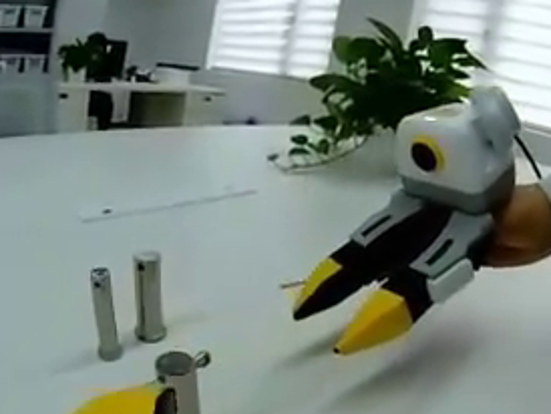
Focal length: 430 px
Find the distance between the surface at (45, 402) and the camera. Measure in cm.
21.0

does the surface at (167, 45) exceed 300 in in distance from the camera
Nope.

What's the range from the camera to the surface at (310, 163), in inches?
37.5

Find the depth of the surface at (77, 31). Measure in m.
4.388

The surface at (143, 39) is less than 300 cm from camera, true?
Nope.

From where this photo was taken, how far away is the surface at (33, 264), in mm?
366

